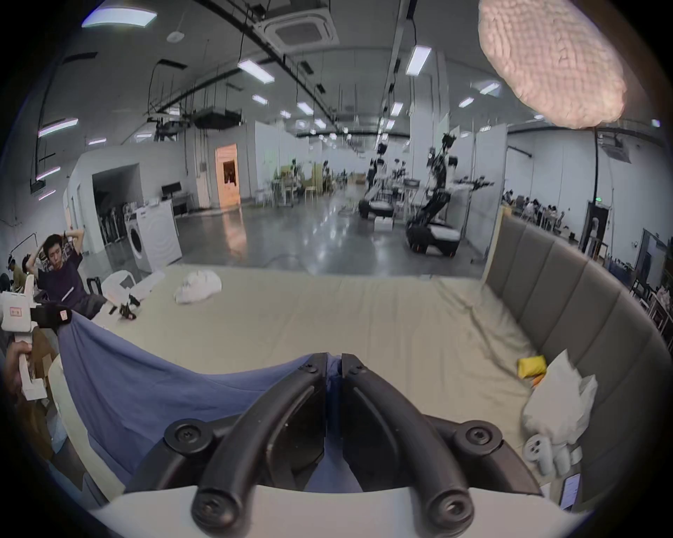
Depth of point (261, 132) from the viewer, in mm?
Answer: It's 5437 mm away.
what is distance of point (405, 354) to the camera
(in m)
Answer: Its depth is about 0.505 m.
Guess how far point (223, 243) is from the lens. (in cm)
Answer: Somewhere near 279.0 cm.
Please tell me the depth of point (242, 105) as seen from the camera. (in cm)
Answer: Estimated at 480.6 cm.
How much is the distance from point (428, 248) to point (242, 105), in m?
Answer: ~7.373 m
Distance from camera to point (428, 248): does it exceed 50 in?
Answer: Yes.
